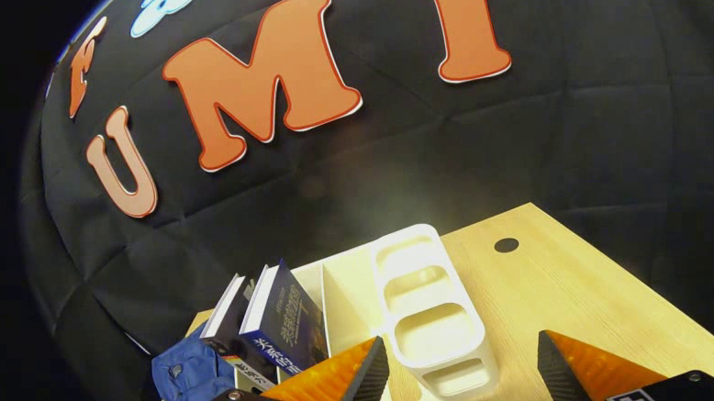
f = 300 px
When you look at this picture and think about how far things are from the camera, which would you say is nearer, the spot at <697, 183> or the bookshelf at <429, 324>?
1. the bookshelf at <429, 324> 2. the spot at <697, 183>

1

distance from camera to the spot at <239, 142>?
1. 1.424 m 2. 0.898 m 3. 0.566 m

3

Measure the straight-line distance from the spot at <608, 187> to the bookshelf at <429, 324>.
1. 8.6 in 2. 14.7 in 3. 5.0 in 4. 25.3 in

4

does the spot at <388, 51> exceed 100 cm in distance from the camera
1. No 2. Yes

1

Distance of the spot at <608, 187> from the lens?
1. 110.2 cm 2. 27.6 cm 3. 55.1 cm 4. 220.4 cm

3

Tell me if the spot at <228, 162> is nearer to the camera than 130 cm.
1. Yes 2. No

1

